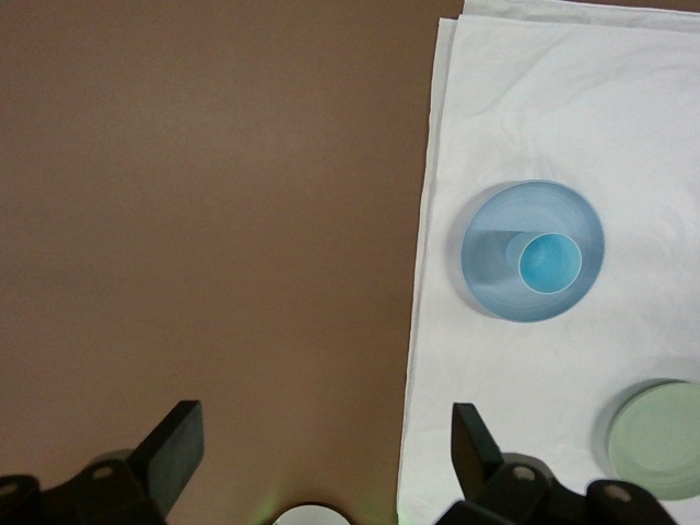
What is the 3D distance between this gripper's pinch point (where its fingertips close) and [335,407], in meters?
0.506

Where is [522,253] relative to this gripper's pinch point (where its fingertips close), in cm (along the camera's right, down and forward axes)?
(22.5, -8.0, 37.5)

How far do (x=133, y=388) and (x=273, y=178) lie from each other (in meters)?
0.387

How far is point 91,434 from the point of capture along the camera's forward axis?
66.0 centimetres

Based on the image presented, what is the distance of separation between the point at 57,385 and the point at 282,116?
531 mm

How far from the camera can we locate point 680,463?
0.651 metres

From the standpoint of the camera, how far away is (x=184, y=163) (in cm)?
58.0

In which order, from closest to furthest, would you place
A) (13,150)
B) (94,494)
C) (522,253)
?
(94,494) < (522,253) < (13,150)

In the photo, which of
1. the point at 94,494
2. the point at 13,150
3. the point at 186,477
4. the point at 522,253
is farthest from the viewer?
the point at 13,150

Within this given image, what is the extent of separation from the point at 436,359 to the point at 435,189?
0.812 ft

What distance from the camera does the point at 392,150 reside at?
1.879 ft

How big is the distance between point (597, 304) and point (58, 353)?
0.803m

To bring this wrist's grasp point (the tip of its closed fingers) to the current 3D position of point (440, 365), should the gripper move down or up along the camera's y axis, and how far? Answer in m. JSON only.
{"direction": "down", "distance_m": 0.084}

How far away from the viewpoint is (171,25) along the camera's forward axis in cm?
54.6

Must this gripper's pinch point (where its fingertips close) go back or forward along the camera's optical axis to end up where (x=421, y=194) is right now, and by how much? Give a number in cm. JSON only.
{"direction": "forward", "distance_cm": 41.9}

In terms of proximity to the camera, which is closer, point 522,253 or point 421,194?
point 522,253

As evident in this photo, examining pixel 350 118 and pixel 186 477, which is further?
pixel 350 118

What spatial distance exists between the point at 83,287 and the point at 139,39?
352mm

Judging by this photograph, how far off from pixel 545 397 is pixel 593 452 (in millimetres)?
124

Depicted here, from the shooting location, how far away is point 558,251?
544 mm

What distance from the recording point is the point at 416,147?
571 mm

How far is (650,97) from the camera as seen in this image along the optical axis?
55.2 centimetres

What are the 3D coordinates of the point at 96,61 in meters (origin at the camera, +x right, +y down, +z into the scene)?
(-0.339, -0.272, 0.556)

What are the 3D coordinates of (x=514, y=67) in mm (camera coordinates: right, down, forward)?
(210, -260, 547)

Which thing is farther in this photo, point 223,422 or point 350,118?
point 223,422

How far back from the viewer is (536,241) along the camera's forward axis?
0.562 metres

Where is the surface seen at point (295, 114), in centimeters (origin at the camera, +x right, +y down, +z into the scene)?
(-7.7, -20.5, 56.6)
